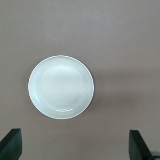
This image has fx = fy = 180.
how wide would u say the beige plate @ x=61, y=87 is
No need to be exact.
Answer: Roughly 200 millimetres
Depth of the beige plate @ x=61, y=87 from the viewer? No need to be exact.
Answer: Roughly 572 millimetres
